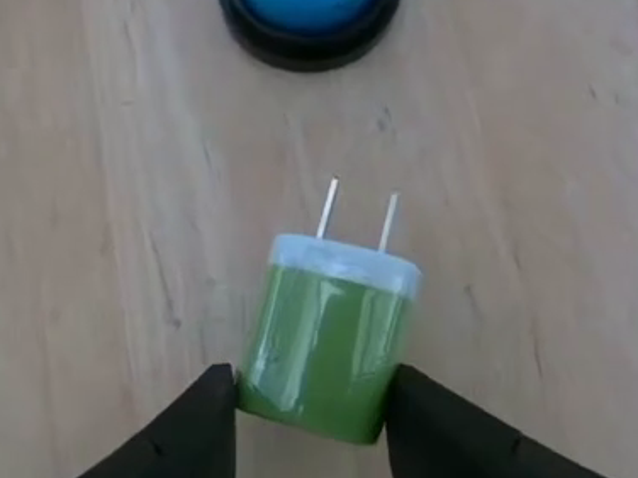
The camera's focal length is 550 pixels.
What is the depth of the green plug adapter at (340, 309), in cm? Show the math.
Real size ≈ 2.5 cm
Edge pixels: (267, 290), (405, 327)
Apparent size = √((405 − 267)² + (327 − 290)²) = 143 px
Depth = focal length × real size / apparent size = 550 × 2.5 / 143 = 9.6 cm
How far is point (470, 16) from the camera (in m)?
0.137
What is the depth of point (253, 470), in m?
0.121
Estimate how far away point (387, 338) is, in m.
0.097
